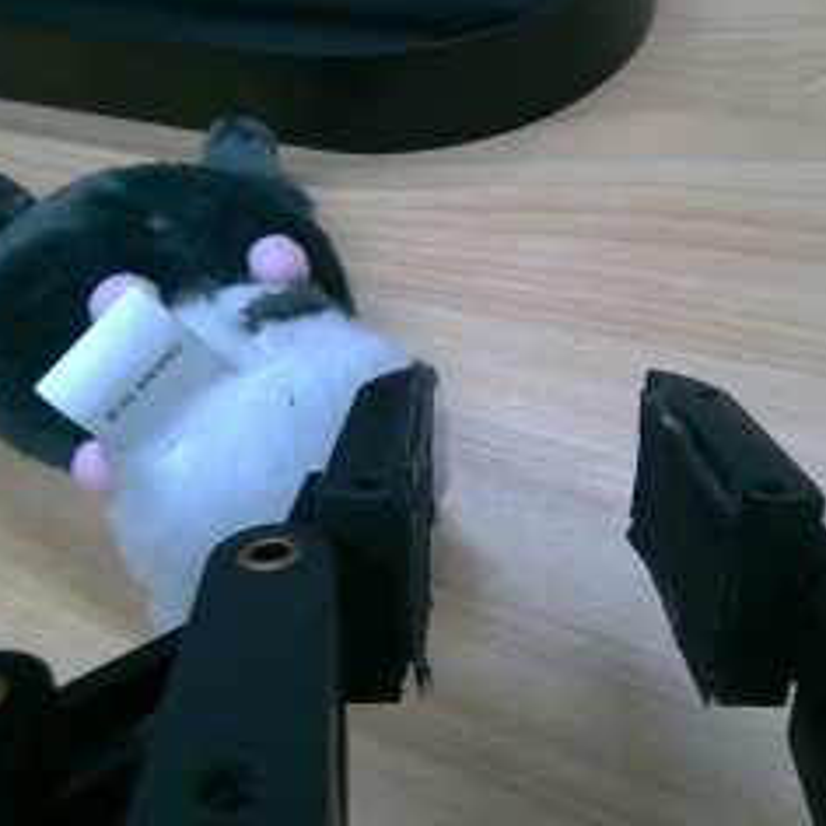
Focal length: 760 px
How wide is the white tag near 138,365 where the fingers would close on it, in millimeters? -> 17 millimeters.
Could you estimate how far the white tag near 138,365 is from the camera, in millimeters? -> 88 millimeters.
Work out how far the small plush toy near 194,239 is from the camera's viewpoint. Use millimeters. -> 116 millimeters.
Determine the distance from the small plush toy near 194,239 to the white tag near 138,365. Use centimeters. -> 3.5 centimeters.
